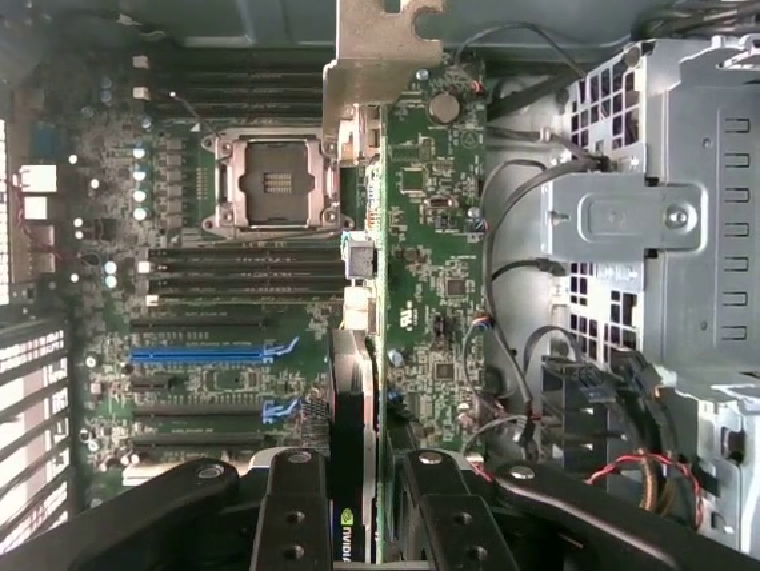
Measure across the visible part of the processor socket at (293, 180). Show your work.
Physical size ≈ 8.4 cm
Edge pixels: (214, 184), (338, 179)
Size in the image = √((338 − 214)² + (184 − 179)²) = 124 px
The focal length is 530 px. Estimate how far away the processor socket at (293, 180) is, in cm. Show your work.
Depth = focal length × physical size ÷ size in the image = 530 × 8.4 ÷ 124 = 35.9 cm
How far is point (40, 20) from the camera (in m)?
0.298
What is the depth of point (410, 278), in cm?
36.3
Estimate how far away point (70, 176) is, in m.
0.354
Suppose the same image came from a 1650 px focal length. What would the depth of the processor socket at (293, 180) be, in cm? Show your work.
Depth = focal length × physical size ÷ size in the image = 1650 × 8.4 ÷ 124 = 111.8 cm
